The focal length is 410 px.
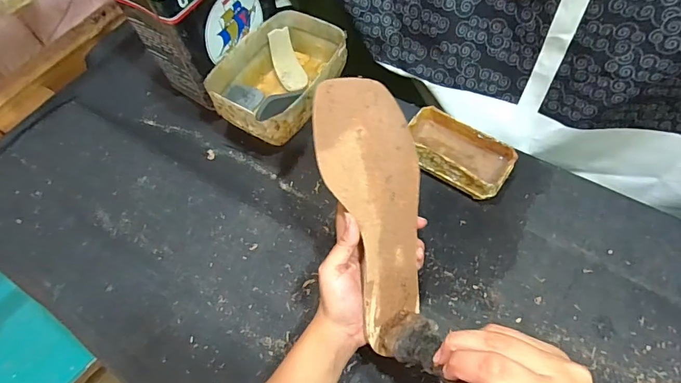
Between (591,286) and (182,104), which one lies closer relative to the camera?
(591,286)

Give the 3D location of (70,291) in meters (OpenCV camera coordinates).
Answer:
(-0.299, 0.111, 0.459)

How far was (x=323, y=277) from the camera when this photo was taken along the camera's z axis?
1.146 ft

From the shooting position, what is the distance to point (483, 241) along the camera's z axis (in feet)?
1.575

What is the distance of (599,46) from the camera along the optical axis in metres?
0.488

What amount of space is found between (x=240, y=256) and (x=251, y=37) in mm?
296

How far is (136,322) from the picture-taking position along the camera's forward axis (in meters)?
0.434

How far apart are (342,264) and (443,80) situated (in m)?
0.371

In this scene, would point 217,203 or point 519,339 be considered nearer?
point 519,339

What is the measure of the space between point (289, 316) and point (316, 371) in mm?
96

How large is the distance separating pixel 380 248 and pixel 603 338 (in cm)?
26.9

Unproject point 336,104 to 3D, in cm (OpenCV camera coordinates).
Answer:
(-0.3, -7.5, 35.7)

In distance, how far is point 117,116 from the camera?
0.607m

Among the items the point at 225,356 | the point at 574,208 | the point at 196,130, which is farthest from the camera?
the point at 196,130

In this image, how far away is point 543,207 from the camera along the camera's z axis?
0.477 metres

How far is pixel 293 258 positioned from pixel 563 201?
1.042ft

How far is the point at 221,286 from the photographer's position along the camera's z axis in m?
0.456

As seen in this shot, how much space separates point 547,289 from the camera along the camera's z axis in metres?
0.449

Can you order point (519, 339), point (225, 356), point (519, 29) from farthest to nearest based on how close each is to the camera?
1. point (519, 29)
2. point (225, 356)
3. point (519, 339)

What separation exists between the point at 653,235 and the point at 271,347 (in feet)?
1.398

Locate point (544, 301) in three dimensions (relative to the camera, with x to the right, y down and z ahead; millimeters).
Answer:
(220, 118, 446)

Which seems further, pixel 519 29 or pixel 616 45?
pixel 519 29

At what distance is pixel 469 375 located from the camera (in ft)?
0.721
